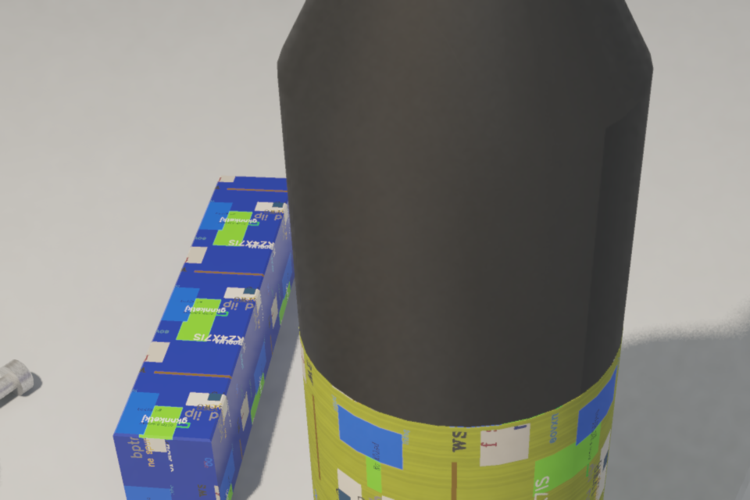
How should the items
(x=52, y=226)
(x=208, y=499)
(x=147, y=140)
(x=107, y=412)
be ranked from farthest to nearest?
1. (x=147, y=140)
2. (x=52, y=226)
3. (x=107, y=412)
4. (x=208, y=499)

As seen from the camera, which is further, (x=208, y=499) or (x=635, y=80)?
(x=208, y=499)

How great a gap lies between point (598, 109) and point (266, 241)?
0.308m

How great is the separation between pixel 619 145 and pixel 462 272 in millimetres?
44

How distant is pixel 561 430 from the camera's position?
30.5 centimetres

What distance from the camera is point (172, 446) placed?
0.451 meters

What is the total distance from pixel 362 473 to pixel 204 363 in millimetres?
176

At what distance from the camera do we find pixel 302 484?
1.609ft

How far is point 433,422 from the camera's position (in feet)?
0.970

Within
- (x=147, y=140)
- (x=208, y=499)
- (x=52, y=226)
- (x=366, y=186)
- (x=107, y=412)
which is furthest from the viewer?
(x=147, y=140)

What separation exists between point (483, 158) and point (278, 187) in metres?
0.341

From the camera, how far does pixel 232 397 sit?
0.478 metres

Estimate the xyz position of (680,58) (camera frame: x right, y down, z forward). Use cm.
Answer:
(19.7, -12.3, 78.0)

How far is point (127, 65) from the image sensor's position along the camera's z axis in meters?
0.796

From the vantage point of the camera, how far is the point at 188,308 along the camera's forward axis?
510 mm

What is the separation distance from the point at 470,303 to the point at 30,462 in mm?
295

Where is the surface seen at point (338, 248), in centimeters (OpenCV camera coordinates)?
(-0.8, 0.0, 27.8)

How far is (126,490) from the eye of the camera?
46.9 cm

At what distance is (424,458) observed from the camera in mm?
304

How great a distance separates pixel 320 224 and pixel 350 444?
6.7 centimetres

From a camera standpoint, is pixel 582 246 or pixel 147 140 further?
pixel 147 140

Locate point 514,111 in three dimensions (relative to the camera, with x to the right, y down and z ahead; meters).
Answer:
(0.029, -0.029, 0.249)

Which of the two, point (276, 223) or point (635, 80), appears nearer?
point (635, 80)
